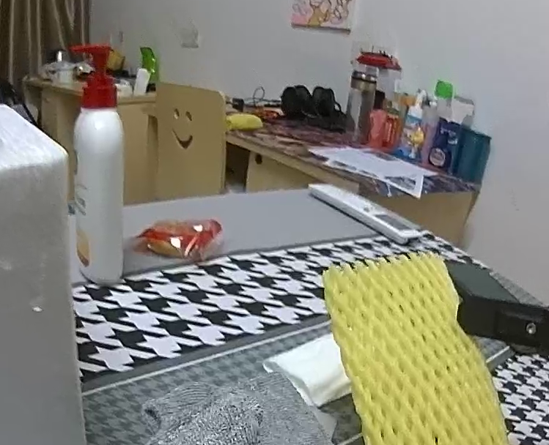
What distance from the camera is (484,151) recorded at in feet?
3.869

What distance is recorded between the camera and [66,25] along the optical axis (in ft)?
10.486

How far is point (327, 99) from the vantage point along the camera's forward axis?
1.466 meters

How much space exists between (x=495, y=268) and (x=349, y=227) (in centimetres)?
81.6

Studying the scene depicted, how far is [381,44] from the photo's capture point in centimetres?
141.2

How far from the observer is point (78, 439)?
0.559ft

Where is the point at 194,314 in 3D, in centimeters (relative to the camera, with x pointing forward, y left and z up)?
(33.9, 6.1, -7.1)

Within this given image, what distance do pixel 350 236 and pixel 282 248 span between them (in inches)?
4.45

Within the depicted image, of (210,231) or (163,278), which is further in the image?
(210,231)

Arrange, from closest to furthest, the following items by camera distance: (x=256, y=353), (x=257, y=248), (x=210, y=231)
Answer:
(x=256, y=353) → (x=210, y=231) → (x=257, y=248)

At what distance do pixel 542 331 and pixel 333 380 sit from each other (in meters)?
0.148

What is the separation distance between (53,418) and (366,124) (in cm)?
128.2

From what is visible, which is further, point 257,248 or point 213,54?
point 213,54

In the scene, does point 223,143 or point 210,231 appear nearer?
point 210,231

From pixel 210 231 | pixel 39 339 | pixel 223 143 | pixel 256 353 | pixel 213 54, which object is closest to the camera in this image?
pixel 39 339

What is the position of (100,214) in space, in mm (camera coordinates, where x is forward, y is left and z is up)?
(335, 134, 11)

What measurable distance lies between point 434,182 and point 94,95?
862mm

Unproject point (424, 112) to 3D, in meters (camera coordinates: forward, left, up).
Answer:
(1.257, -0.440, 0.341)

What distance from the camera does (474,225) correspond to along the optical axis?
1.244 meters

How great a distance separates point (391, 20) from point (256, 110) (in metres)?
0.557

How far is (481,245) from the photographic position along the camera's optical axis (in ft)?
4.049

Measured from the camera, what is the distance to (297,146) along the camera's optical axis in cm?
107.6

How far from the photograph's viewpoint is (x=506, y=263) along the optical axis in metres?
1.175
